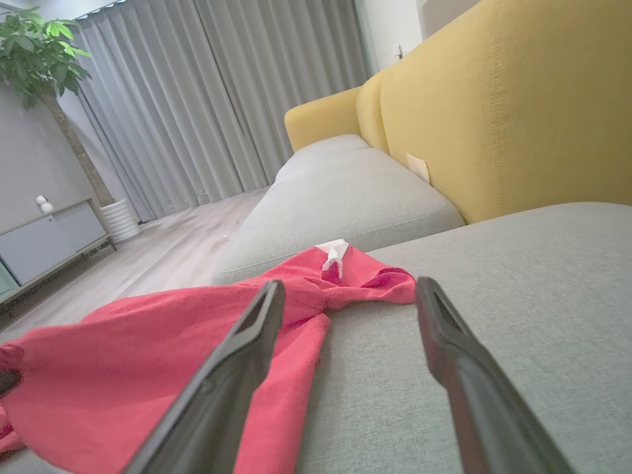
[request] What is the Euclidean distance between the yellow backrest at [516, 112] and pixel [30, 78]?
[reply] 3.67 m
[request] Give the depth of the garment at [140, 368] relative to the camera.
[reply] 0.23 m
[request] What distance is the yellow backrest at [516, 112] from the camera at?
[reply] 0.49 m
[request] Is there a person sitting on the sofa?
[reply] No, nobody is sitting on the sofa.
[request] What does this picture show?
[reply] A gripper is over a sofa with grey seats and a yellow back, where a piece of red cloth lies, with a potted plant and grey curtains in the background.
